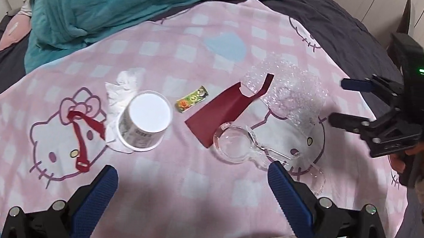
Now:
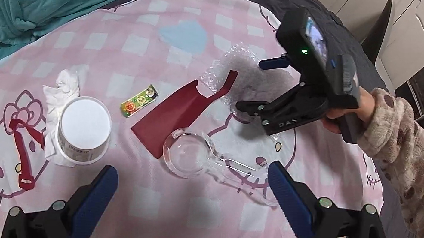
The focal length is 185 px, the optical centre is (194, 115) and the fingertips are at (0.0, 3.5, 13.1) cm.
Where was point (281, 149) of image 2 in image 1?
[312, 144]
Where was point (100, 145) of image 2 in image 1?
[163, 131]
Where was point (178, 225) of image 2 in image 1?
[222, 205]
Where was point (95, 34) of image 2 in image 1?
[147, 42]
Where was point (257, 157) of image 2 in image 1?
[291, 148]
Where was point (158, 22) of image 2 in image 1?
[202, 34]
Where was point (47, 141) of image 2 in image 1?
[108, 129]
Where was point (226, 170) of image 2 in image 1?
[265, 159]
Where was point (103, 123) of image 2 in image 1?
[165, 114]
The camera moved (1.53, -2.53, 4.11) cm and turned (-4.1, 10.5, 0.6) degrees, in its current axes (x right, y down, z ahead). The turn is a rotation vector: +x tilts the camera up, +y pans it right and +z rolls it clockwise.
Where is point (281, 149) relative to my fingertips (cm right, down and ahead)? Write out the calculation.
In image 1: (312, 144)
Lens distortion: significant, but it mostly cancels in the depth
Corrected for the turn = (312, 144) rotated by (4.1, -10.5, -0.6) degrees = (268, 128)
Disparity in y = 128 - 149 = -21 px
Pixels from centre = 128 - 115 = 13 px
Depth = (focal length * move down - pixels from centre * move ahead) / disparity = (185 * (-2.53) - 13 * 4.11) / (-21) = (-468.05 - 53.43) / (-21) = -521.48 / (-21) = 24.8 cm
Right of the camera ~ 12.9 cm
Down from the camera ~ 5.0 cm
From the fingertips = (right, down, depth) - fingertips = (12.9, 5.0, 24.8) - (0.0, 3.5, 13.1) = (12.9, 1.5, 11.7) cm
Would the fingertips close on that exact spot? no
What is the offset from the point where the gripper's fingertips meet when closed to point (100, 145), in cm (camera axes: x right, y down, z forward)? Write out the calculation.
In image 1: (163, 131)
Lens distortion: too large to triangulate
Estimated depth ~ 15.6 cm
Right of the camera ~ -8.8 cm
Down from the camera ~ 2.8 cm
From the fingertips = (right, down, depth) - fingertips = (-8.8, 2.8, 15.6) - (0.0, 3.5, 13.1) = (-8.8, -0.7, 2.5) cm
Would the fingertips close on that exact spot? no
